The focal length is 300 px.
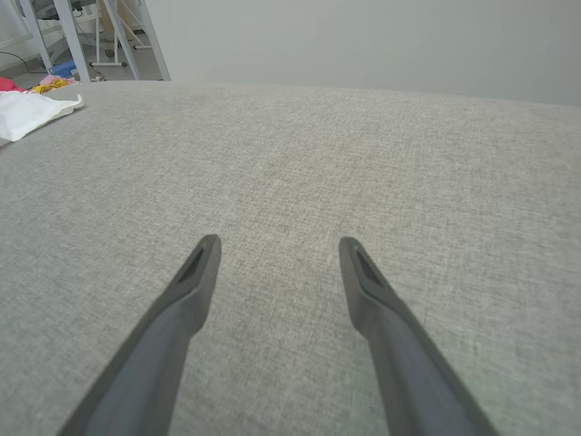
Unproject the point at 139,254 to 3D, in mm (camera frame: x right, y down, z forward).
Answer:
(-71, 17, 134)

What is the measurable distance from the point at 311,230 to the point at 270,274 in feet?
0.095

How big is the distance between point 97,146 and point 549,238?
285 millimetres

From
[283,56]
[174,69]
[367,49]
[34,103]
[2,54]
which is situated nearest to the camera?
[34,103]

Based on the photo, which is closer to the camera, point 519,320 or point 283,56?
point 519,320

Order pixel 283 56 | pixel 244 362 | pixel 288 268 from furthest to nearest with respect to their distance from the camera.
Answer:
pixel 283 56 → pixel 288 268 → pixel 244 362

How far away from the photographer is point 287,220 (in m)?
0.140

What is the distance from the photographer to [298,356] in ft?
0.315

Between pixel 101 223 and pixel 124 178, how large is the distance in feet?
0.137

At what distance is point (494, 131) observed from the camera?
0.621ft

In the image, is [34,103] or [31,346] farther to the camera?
[34,103]

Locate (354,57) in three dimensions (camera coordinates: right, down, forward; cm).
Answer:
(10.4, -26.3, 49.1)

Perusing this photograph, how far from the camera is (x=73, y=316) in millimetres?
114

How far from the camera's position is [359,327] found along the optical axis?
8.5cm

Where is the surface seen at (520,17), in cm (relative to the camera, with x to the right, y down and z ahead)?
(29.0, -25.2, 37.6)

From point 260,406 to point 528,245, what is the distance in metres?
0.116

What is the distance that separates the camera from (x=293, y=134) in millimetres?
204

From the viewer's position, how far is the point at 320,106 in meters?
0.242

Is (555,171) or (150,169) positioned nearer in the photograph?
(555,171)

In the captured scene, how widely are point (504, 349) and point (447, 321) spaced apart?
1.7cm

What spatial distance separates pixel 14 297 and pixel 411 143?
0.224 m

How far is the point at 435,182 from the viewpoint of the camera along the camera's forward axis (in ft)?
0.500

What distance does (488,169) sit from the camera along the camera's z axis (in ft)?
0.518
